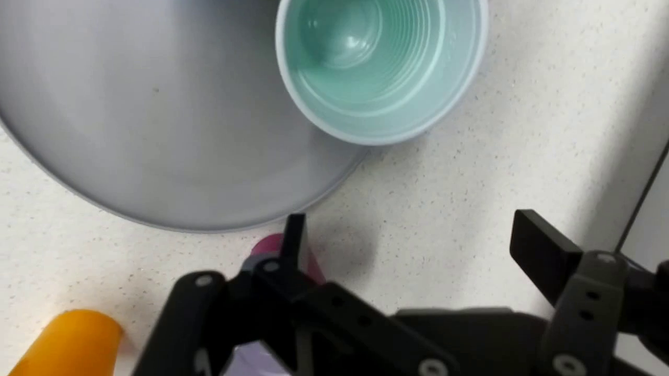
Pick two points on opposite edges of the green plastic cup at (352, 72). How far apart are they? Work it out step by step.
True span ~ 9.0 cm
Endpoints: (280, 72), (475, 72)
Apparent span = 475 - 280 = 195 px
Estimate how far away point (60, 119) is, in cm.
25.2
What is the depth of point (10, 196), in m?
0.270
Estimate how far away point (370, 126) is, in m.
0.190
